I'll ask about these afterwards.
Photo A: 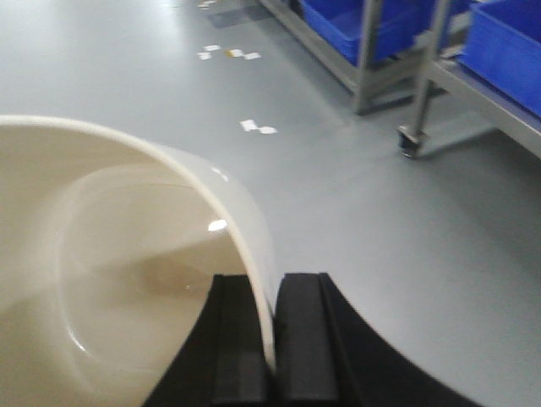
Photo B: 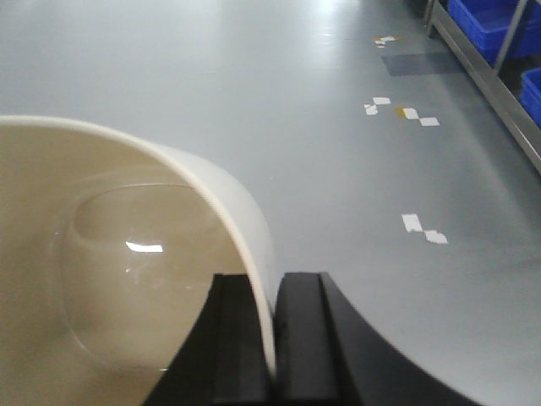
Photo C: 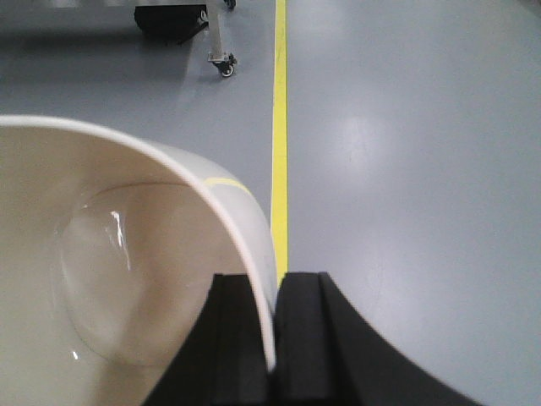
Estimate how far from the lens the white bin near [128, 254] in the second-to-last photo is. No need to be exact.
I'd say 8 inches.
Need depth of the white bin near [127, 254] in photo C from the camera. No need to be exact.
8 inches.
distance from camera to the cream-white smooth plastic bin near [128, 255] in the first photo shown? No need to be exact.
Depth: 8 inches.
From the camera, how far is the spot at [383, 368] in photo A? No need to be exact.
Looks like 3 inches.
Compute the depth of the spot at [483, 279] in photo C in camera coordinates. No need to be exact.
47 inches, roughly.
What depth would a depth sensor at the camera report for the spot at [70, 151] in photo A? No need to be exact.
Somewhere near 6 inches.
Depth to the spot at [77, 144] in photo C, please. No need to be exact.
The spot at [77, 144] in photo C sits about 6 inches away.
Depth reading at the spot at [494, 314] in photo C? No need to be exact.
About 44 inches from the camera.
